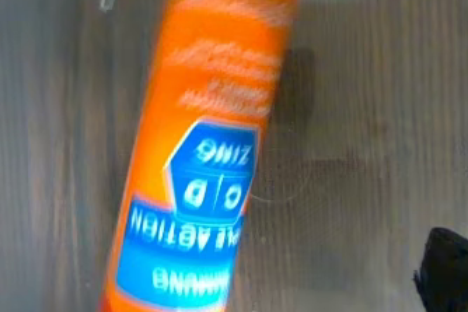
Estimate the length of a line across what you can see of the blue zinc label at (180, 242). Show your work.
Actual size ≈ 4.0 cm
Endpoints: (166, 308), (206, 122)
Apparent size = √((206 − 166)² + (308 − 122)²) = 190 px
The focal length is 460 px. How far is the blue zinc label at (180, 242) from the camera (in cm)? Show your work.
Depth = focal length × actual size / apparent size = 460 × 4.0 / 190 = 9.7 cm
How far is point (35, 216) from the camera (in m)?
0.134
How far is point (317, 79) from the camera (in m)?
0.121
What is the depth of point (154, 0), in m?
0.126
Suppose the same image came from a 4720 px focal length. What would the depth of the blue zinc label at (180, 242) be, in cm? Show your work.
Depth = focal length × actual size / apparent size = 4720 × 4.0 / 190 = 99.4 cm
